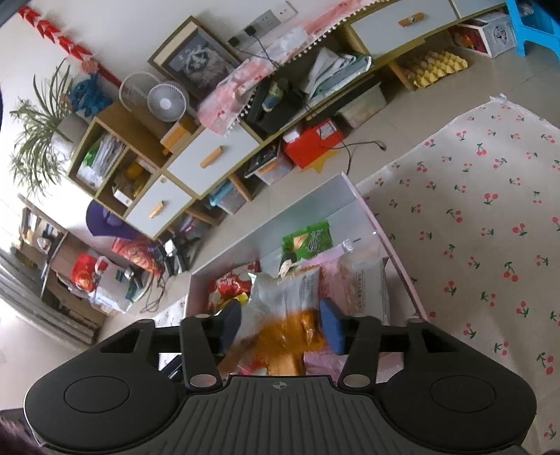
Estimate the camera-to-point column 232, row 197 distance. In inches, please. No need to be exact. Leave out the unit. 46
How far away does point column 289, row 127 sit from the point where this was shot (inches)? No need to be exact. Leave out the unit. 38
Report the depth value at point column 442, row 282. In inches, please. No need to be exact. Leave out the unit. 7
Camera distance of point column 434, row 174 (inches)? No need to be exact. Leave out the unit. 9
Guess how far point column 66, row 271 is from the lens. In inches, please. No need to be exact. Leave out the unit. 57
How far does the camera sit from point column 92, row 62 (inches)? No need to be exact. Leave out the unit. 30
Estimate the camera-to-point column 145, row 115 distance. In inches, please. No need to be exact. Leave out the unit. 36
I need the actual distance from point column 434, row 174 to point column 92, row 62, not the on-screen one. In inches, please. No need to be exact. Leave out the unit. 56
